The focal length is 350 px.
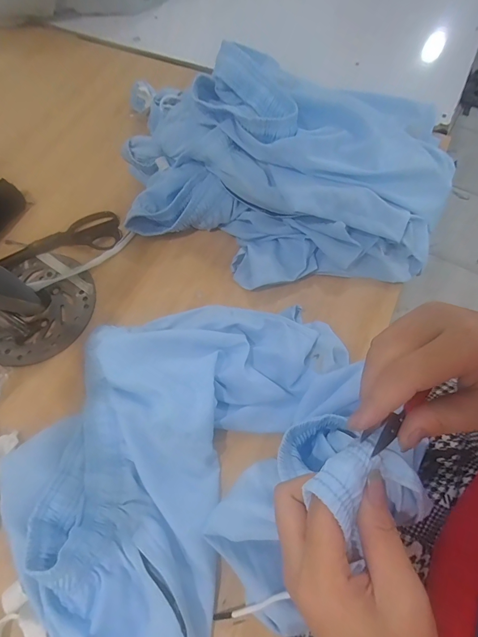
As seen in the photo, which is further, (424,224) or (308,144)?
(424,224)

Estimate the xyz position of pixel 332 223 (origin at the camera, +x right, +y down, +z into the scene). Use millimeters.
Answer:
(132, -133, 492)

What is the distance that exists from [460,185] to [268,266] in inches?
51.68

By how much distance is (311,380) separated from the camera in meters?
0.441

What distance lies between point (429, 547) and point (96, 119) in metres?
0.875

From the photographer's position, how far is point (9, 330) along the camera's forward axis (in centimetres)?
47.0

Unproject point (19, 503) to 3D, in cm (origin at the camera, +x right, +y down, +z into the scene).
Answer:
(-24.5, 20.6, 38.9)

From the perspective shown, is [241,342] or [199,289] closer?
[241,342]

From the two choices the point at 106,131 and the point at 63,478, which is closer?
the point at 63,478

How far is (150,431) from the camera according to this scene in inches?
15.85

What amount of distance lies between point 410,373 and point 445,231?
140.4cm

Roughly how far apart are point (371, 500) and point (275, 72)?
1.822 ft

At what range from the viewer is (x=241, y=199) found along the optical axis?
0.523 meters

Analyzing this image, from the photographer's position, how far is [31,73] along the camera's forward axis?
0.800 m

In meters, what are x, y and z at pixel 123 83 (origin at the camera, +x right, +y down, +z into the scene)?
(-0.237, -0.481, 0.715)

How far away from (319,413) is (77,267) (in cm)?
42.2

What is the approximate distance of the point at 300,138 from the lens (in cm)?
46.3

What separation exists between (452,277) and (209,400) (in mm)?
1176

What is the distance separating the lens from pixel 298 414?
17.12 inches

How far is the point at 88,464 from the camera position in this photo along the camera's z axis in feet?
1.335

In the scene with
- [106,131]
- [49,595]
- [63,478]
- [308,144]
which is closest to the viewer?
[49,595]

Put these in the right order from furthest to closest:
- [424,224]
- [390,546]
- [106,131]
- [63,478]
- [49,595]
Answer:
[106,131] > [424,224] > [63,478] > [49,595] > [390,546]

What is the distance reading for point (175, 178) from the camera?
541 mm
